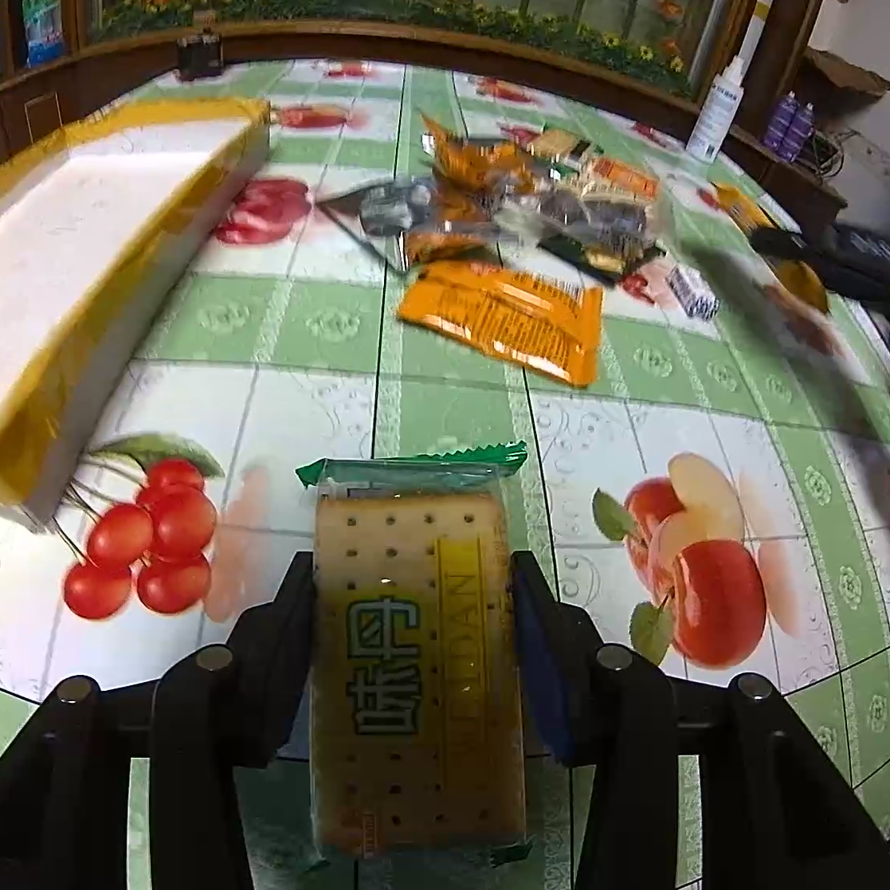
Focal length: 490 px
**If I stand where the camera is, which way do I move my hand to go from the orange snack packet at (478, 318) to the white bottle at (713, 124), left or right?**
right

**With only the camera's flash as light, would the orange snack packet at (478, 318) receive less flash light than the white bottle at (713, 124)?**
no

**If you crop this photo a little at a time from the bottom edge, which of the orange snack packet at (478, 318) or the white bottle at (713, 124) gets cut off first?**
the orange snack packet

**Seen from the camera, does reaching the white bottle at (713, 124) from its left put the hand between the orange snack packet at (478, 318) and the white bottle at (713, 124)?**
yes

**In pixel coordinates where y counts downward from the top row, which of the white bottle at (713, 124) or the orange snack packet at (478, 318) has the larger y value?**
the orange snack packet

